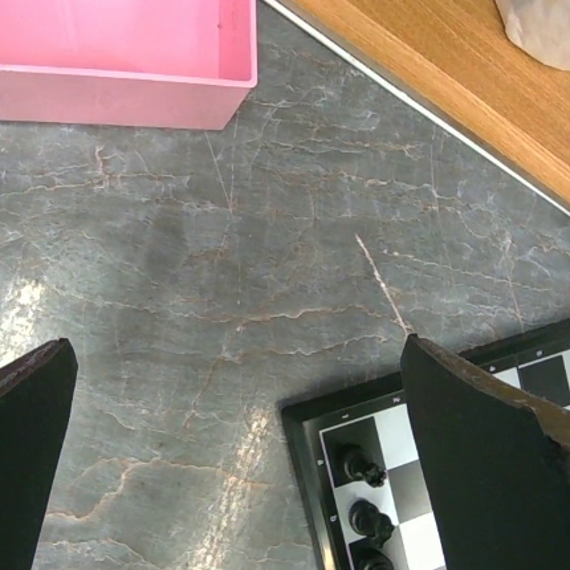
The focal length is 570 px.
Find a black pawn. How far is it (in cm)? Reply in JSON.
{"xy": [358, 467], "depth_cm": 30.3}
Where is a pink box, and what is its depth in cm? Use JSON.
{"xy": [85, 43], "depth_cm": 29.9}
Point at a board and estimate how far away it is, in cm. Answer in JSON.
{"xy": [557, 361], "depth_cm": 34.3}
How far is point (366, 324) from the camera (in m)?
0.33
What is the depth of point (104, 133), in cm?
30.2
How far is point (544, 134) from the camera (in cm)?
35.0
